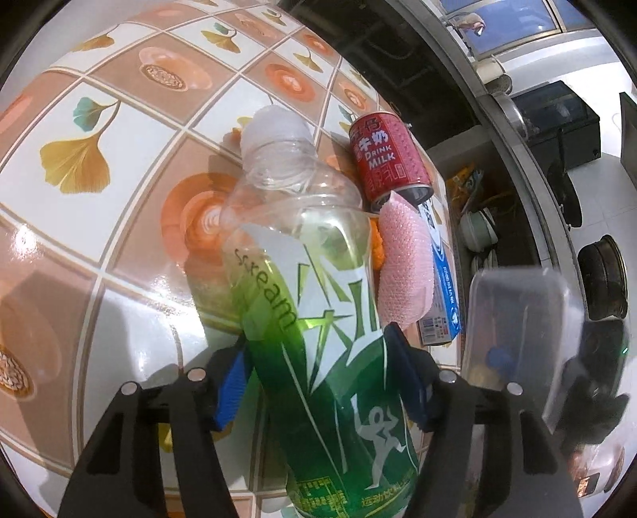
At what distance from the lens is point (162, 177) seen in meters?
0.106

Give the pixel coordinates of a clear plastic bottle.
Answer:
[315,319]

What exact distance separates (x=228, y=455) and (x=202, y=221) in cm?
12.6

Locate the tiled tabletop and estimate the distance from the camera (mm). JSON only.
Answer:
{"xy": [120, 223], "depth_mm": 86}

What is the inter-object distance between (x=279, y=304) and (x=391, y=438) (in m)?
0.069

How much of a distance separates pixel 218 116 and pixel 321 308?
0.152 metres

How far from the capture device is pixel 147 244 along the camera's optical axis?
0.096m

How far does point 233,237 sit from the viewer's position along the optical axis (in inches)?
3.43

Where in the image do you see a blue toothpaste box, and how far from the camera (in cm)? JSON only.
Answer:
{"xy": [442, 287], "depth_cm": 23.0}

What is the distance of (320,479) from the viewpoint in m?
0.074

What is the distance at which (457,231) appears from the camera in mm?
854

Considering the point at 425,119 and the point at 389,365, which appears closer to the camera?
the point at 389,365

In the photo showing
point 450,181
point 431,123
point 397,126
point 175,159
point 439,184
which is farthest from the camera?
point 431,123

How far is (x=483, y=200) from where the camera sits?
3.275ft

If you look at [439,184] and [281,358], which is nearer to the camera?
[281,358]

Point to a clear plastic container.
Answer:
(514, 319)

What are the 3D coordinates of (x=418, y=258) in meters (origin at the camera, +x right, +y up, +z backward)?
(0.073, 0.008, -0.169)

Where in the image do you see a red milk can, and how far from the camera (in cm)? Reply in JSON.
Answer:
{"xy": [388, 159], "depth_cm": 19.1}

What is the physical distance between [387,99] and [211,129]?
1.336 metres

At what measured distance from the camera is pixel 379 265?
0.569ft

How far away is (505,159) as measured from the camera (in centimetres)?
65.3

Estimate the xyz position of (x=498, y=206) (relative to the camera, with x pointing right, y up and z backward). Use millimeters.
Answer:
(958, 331, -1022)
